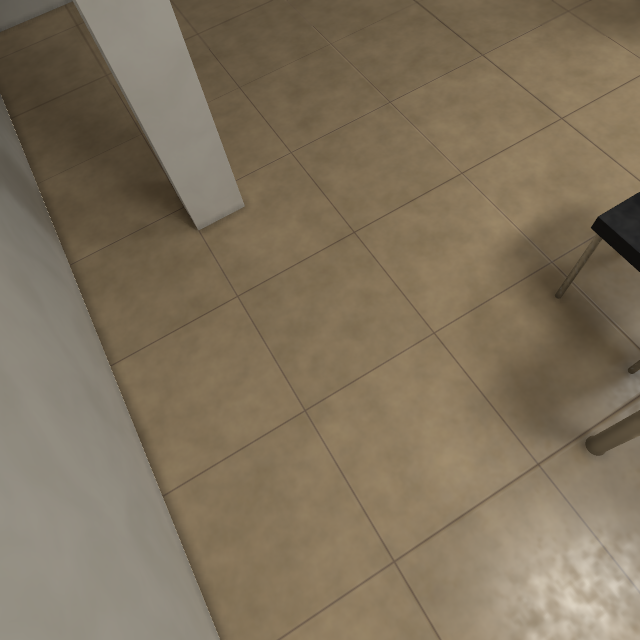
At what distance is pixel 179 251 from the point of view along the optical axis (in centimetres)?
225.0

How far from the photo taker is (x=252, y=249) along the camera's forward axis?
7.262 ft

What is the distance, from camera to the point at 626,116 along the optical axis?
2340mm

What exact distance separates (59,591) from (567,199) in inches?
89.82

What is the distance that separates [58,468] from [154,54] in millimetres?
1285

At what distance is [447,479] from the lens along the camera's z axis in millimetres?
1694

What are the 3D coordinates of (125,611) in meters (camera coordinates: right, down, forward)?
(-0.446, 0.669, 1.113)

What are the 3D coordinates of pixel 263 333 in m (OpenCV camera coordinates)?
(-0.235, 0.056, 2.018)

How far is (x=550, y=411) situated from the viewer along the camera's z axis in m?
1.762

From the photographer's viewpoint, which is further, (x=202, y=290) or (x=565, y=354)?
(x=202, y=290)

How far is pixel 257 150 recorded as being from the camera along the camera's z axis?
2.485m

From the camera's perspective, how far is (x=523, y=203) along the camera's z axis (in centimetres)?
217.6

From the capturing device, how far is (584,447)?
1696mm

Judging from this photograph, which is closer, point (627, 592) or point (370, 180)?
point (627, 592)

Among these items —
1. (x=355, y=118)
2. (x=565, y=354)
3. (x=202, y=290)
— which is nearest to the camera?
(x=565, y=354)

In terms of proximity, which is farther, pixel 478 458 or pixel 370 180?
pixel 370 180

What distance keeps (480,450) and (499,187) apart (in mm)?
1212

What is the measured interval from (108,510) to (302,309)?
3.458 feet

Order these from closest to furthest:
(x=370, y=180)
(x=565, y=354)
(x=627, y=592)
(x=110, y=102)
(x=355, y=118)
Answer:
1. (x=627, y=592)
2. (x=565, y=354)
3. (x=370, y=180)
4. (x=355, y=118)
5. (x=110, y=102)

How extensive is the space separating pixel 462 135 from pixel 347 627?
2157 millimetres

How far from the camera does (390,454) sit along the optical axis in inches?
68.95

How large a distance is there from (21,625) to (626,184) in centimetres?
256.0

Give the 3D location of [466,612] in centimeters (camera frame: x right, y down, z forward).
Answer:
(45.8, 91.4, 151.6)
